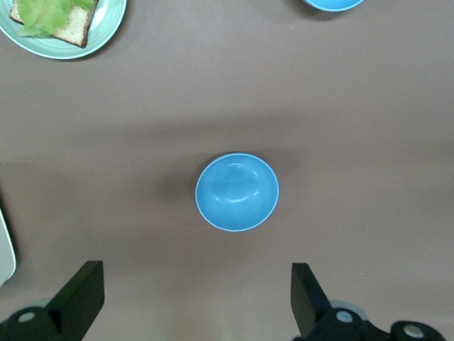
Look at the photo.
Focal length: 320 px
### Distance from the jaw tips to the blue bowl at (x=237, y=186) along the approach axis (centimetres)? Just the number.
38.9

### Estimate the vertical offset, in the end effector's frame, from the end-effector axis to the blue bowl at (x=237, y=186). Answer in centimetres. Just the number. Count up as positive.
-3.8

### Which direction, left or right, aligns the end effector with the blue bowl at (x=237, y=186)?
right

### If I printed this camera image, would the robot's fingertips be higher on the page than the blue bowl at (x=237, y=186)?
no

